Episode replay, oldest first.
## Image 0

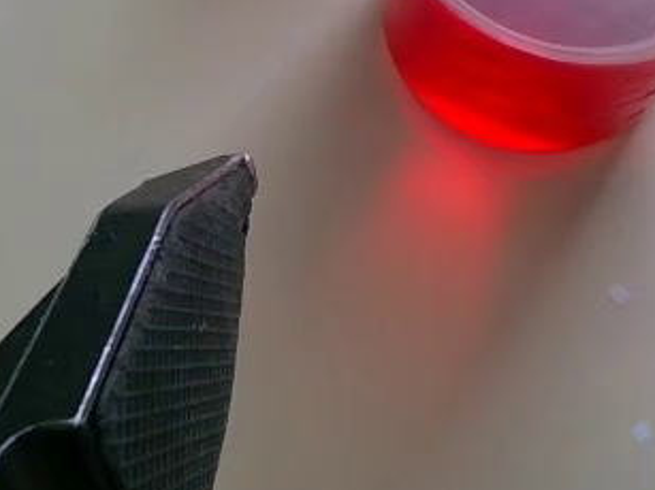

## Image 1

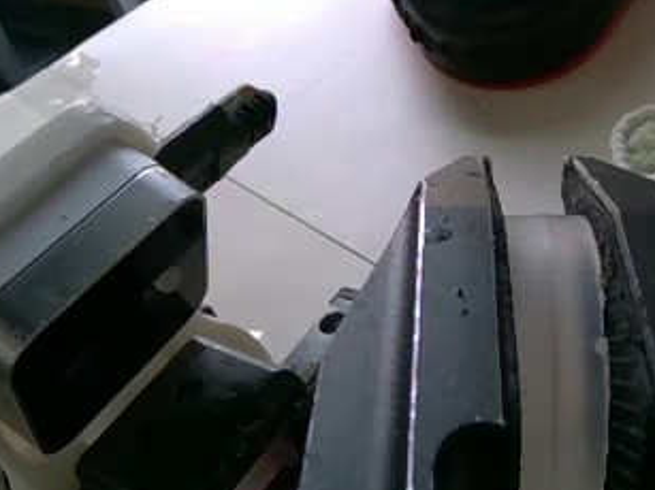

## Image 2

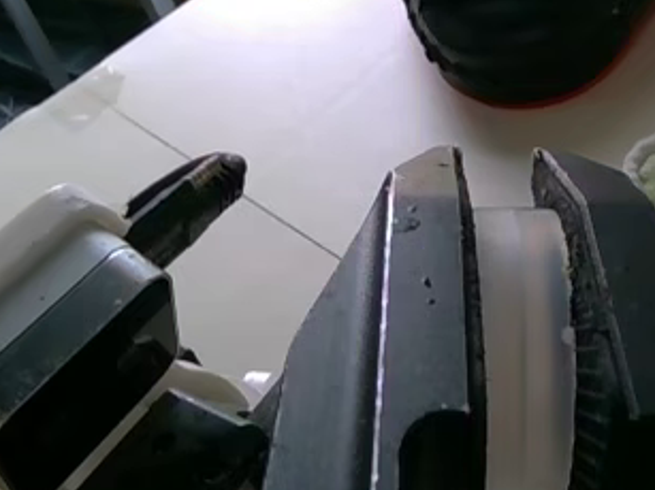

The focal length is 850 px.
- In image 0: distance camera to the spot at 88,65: 23.8 cm
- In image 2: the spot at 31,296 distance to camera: 15.9 cm
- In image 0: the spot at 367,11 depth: 24.5 cm
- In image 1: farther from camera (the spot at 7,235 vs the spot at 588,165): the spot at 7,235
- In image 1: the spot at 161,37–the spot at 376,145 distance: 27.8 cm
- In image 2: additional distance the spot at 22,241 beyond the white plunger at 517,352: 8.7 cm
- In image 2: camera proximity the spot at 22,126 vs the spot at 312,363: the spot at 312,363
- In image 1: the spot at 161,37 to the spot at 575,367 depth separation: 62.5 cm
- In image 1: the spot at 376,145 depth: 50.2 cm
